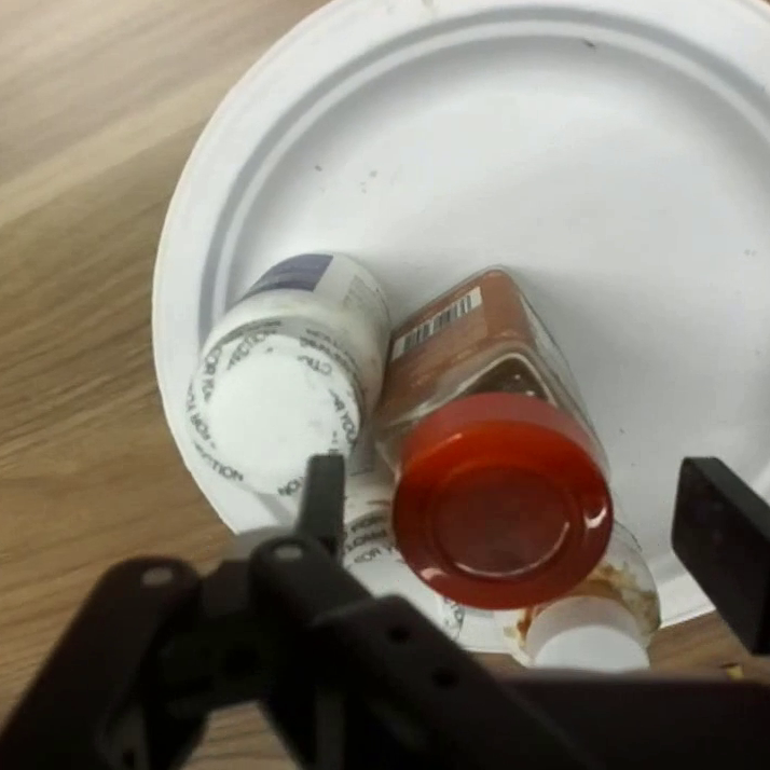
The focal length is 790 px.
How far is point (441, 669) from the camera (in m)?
0.088
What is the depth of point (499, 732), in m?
0.076
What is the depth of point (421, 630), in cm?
9.5
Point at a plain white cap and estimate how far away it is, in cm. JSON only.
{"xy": [582, 633], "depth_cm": 18.0}
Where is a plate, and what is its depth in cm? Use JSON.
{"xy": [620, 142], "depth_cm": 22.4}
